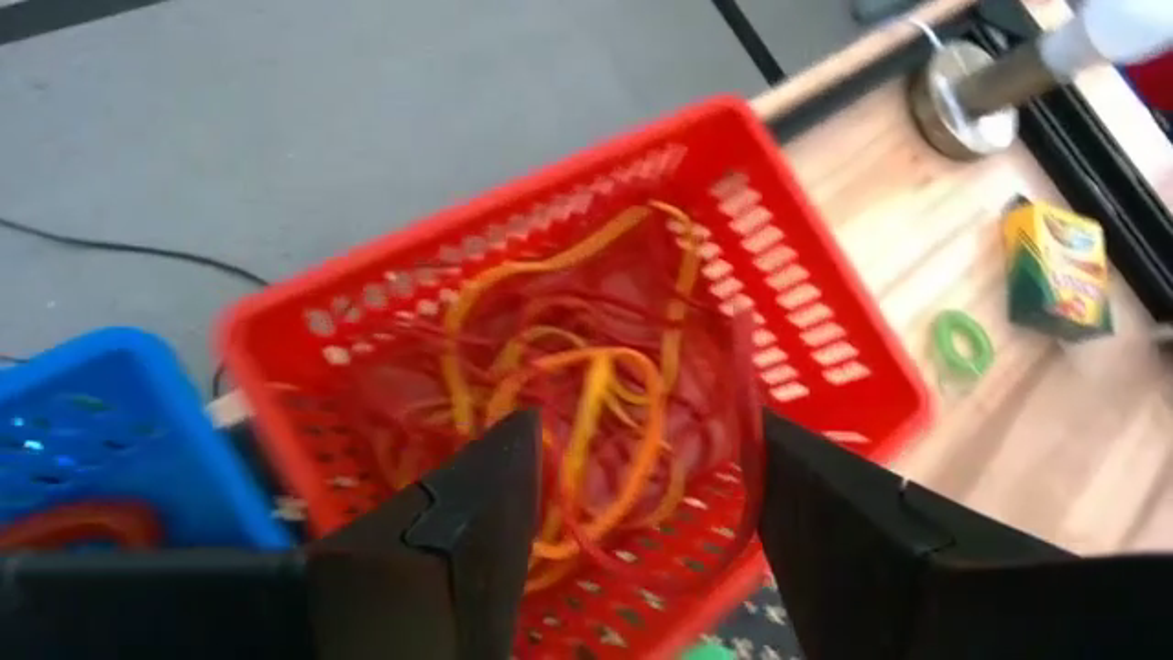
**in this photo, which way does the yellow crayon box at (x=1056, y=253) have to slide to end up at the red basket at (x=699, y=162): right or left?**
left

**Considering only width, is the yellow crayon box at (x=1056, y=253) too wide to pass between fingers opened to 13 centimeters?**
No

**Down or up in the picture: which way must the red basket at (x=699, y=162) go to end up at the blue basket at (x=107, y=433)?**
down

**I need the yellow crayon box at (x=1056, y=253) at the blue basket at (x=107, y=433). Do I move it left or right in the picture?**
left

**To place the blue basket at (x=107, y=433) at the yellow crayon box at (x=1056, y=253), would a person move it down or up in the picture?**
up

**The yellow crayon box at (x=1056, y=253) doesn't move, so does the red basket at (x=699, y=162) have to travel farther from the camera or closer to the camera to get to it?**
farther

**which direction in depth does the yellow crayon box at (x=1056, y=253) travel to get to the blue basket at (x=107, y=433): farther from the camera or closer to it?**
closer

